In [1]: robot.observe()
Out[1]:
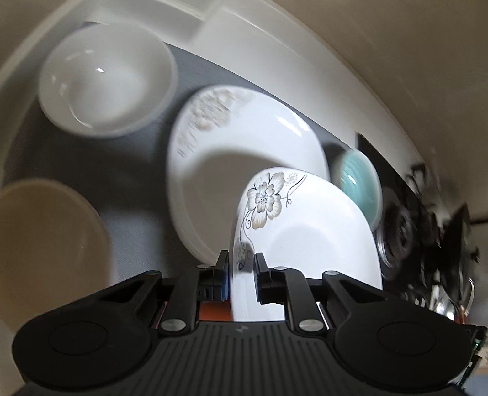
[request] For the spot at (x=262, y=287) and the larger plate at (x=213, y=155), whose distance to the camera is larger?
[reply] The larger plate at (x=213, y=155), I'd say.
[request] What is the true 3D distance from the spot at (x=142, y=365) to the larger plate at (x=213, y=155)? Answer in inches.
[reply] About 8.5 inches apart.
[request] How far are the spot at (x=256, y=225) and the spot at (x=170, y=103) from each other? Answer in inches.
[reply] roughly 6.2 inches
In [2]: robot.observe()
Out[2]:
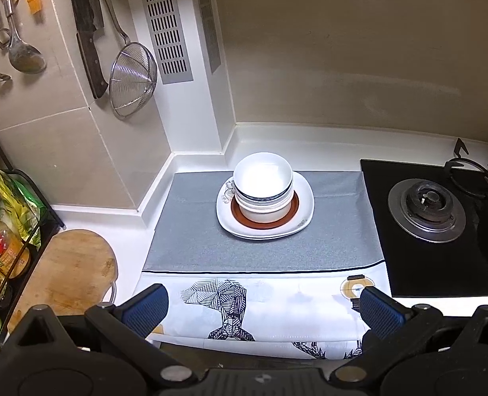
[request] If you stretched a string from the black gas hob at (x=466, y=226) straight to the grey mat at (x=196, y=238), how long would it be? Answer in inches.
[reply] Around 25.4 inches, point to point.
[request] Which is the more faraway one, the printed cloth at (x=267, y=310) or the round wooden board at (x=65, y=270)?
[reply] The round wooden board is the more distant one.
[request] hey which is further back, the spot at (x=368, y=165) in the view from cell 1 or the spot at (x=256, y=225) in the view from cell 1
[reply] The spot at (x=368, y=165) in the view from cell 1, I'd say.
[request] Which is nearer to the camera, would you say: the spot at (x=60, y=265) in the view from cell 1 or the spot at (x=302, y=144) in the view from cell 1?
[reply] The spot at (x=60, y=265) in the view from cell 1 is the nearer one.
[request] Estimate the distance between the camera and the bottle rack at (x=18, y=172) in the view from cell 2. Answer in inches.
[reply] Its depth is about 24.0 inches.
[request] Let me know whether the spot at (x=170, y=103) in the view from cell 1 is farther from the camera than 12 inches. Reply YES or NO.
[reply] NO
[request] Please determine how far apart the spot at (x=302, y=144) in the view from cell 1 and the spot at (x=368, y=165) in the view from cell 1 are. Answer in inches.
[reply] About 5.6 inches apart.
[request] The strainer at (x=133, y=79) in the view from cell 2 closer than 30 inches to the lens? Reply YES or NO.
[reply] YES
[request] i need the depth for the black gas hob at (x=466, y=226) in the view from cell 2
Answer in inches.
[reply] Close to 22.3 inches.
